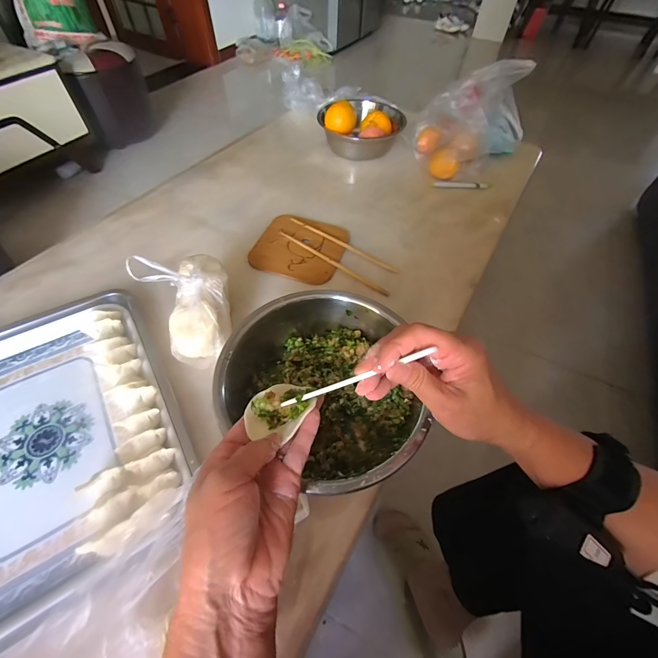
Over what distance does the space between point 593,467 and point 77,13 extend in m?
2.21

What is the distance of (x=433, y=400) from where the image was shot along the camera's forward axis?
0.23 metres

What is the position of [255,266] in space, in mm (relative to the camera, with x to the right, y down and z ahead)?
(-131, -111, 575)

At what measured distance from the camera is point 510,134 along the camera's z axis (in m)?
0.77

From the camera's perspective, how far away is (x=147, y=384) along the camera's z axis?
416mm

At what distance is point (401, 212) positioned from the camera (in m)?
0.68

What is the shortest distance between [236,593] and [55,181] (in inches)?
72.79

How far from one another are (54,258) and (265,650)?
695 millimetres

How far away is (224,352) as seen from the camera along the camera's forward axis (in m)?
0.35

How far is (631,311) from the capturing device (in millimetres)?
1043

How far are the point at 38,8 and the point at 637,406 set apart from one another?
98.95 inches

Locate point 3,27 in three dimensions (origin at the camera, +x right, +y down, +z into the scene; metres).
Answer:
(-1.343, -1.245, 1.329)

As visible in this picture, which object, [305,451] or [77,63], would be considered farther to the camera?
[77,63]

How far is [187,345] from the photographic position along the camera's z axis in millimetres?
404

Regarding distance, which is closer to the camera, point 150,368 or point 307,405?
point 307,405

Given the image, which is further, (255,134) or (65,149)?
(65,149)

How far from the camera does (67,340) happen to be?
47.4 centimetres

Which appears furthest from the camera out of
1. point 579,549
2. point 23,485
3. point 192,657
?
point 23,485

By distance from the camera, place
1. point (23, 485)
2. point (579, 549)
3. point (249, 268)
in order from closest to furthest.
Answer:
point (579, 549)
point (23, 485)
point (249, 268)

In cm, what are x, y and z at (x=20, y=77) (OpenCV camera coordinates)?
(-108.2, -88.1, 113.0)

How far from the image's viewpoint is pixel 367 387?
0.25 meters

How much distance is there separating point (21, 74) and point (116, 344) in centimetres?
140.5

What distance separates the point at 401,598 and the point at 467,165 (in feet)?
2.94
